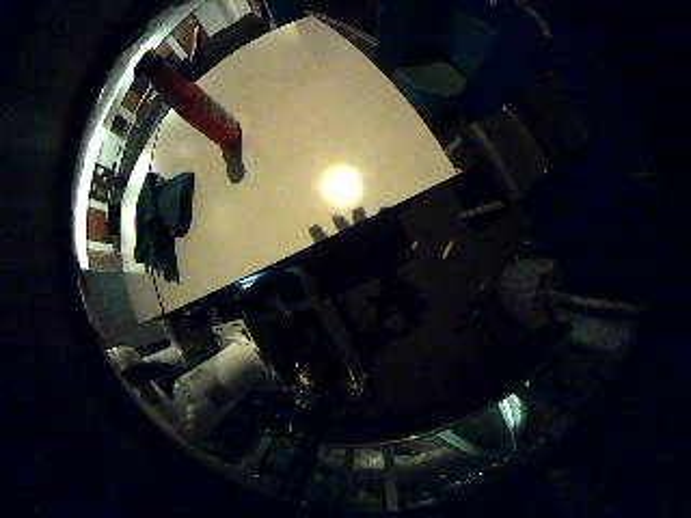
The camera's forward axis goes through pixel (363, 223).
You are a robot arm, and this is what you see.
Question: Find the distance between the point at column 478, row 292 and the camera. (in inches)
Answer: about 41.8 in

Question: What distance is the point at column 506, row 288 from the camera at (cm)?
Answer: about 88.6 cm

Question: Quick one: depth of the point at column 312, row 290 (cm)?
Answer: about 72.1 cm

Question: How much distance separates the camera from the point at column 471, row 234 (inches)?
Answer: about 43.6 in

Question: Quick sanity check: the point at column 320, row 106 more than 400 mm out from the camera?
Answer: no

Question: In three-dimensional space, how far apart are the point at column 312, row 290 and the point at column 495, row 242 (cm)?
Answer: about 140.0 cm

